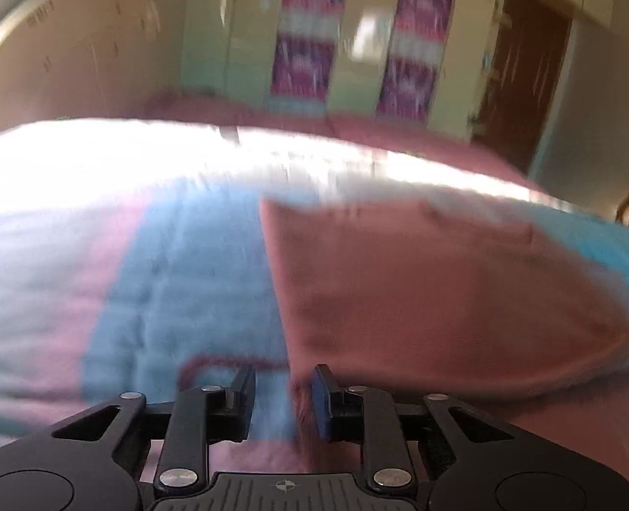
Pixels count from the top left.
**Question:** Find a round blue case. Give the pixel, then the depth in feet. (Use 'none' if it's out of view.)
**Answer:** none

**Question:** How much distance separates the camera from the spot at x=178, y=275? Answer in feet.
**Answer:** 0.8

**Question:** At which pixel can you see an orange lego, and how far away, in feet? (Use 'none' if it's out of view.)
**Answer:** none

